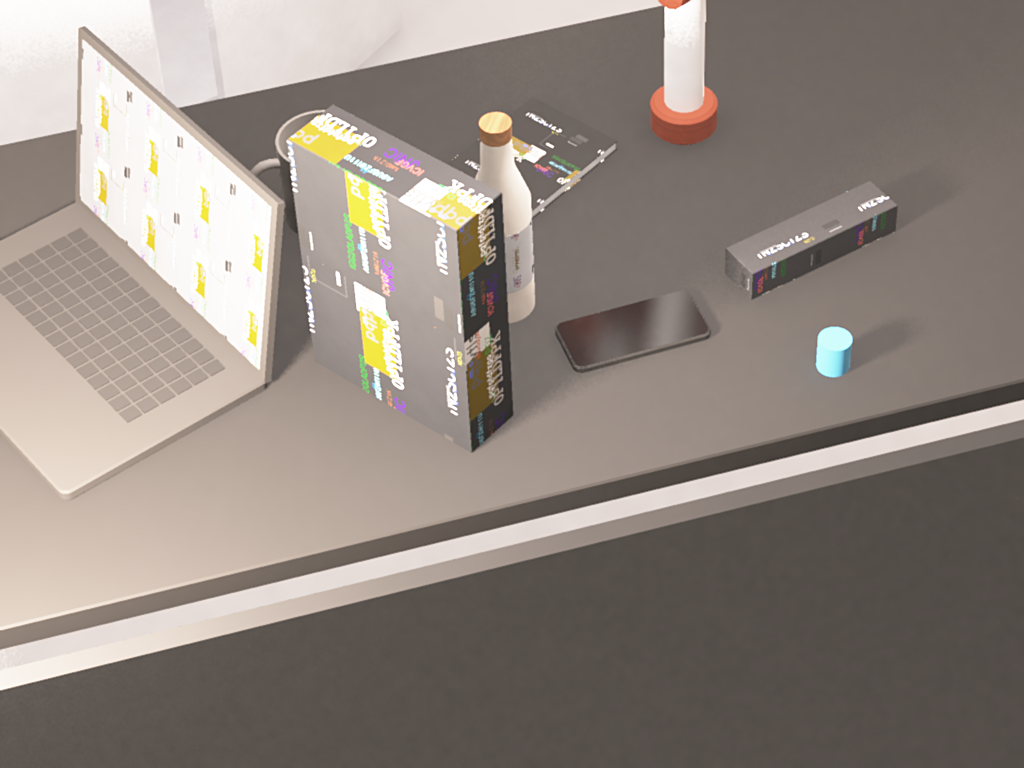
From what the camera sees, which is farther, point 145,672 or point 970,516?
point 970,516

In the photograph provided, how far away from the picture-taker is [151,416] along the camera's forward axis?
100.11 inches

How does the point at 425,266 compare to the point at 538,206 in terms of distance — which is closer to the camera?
the point at 425,266

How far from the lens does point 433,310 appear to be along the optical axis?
2.408m

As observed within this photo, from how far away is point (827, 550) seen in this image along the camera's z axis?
234.8 centimetres

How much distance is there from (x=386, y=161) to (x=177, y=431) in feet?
1.153

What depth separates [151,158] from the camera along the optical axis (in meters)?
2.601

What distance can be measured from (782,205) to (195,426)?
2.121 ft

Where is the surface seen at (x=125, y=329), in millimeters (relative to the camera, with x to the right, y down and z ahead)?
(-378, -53, 2625)

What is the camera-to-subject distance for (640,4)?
4156mm

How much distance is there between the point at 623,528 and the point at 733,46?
83.3 centimetres

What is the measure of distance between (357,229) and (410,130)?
44.8 centimetres

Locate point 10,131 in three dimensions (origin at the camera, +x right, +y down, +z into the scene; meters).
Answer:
(-0.688, -0.347, 3.689)

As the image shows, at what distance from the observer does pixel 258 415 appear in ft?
8.384

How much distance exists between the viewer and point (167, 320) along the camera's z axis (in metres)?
2.632

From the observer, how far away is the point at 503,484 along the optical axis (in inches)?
97.73

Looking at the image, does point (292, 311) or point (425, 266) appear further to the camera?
point (292, 311)
